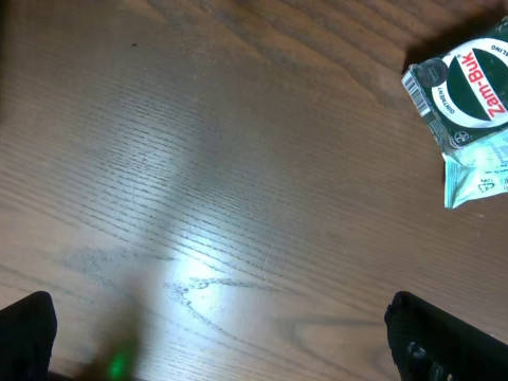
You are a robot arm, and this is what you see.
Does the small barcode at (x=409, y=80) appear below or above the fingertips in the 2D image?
above

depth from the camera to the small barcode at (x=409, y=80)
23.2 centimeters

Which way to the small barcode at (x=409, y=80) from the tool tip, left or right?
right

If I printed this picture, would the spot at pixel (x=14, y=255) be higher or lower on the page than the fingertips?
higher

